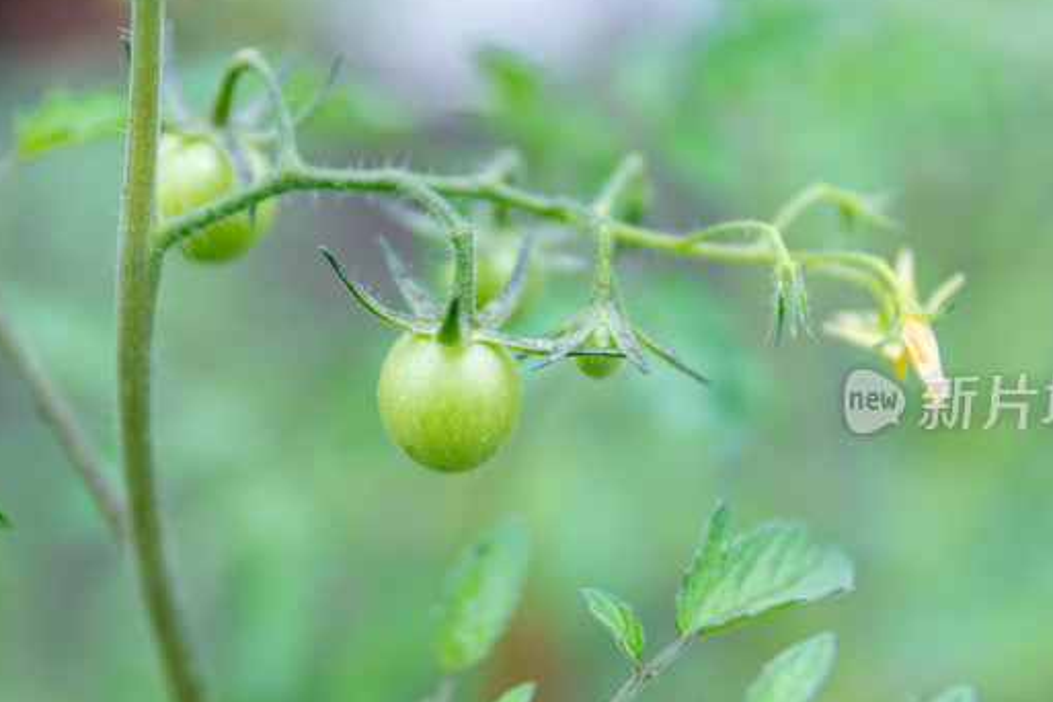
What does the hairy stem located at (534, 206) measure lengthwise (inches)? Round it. 3 in
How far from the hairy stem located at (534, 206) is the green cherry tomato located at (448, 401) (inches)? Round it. 1 in
